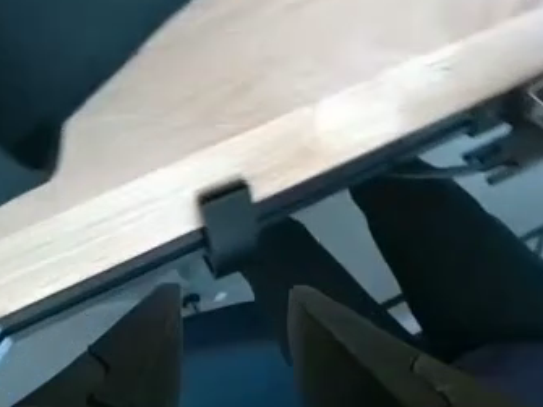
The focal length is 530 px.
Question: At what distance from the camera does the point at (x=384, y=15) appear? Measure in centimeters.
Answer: The camera is 24.0 cm from the point at (x=384, y=15).

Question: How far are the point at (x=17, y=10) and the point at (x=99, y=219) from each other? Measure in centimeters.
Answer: About 11.6 cm apart.

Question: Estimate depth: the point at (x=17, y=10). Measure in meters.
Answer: Its depth is about 0.135 m.

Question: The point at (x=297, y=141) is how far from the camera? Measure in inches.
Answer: I'd say 10.3 in.

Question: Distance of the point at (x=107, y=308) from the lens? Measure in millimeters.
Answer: Depth: 266 mm.

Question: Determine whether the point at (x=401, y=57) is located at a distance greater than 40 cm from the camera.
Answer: No.

